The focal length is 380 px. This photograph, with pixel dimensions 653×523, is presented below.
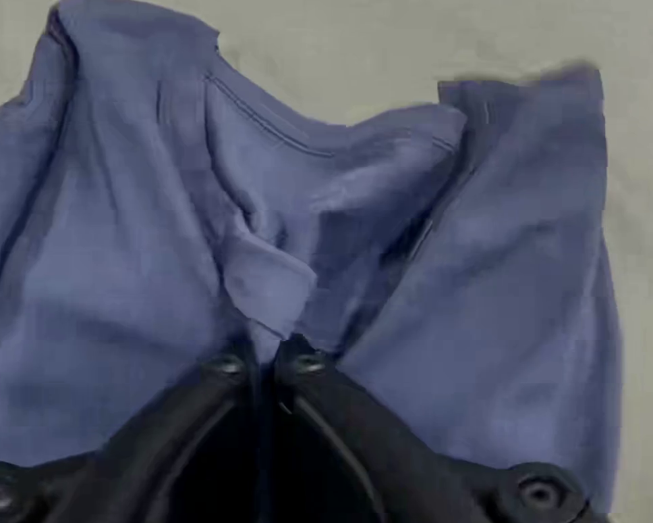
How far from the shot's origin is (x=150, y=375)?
0.138 m

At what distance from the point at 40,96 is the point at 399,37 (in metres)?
0.190

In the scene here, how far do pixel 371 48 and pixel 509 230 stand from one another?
107 mm

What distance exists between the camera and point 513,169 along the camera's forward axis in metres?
0.163

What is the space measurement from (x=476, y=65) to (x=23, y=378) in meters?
0.262

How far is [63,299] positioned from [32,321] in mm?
19

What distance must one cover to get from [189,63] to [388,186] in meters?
0.105

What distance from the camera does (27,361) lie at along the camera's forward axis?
0.129 metres

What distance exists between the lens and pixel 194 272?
14.5 cm

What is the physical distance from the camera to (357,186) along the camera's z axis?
0.154 m

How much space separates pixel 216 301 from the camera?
0.474 feet

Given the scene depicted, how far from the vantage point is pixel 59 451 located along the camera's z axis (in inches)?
4.82

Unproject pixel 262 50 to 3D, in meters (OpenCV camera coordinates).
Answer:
(-0.028, -0.096, 0.156)

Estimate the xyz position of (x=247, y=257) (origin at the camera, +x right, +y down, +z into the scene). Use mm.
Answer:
(-30, -1, 145)

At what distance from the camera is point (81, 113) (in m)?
0.148

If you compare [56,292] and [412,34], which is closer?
[56,292]

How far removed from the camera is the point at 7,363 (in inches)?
4.96

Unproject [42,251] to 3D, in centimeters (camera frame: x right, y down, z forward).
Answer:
(-12.4, 0.2, 13.9)

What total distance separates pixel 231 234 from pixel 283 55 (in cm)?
8.5
